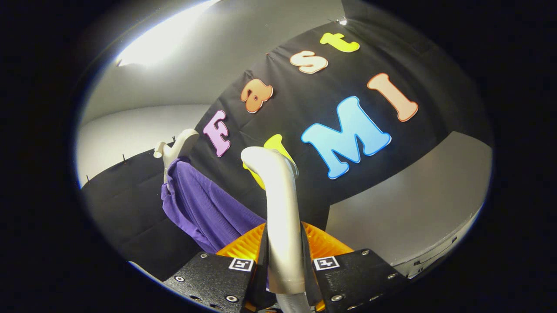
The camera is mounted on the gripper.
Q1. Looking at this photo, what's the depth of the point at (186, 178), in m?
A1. 0.288m.

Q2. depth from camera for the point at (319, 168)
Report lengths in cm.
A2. 68.3cm.

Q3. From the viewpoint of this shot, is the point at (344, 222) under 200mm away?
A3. No.

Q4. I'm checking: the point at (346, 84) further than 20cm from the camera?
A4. Yes.

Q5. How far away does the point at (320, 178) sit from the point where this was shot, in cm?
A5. 68.5cm.

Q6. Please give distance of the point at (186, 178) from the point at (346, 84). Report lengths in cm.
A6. 76.5cm.

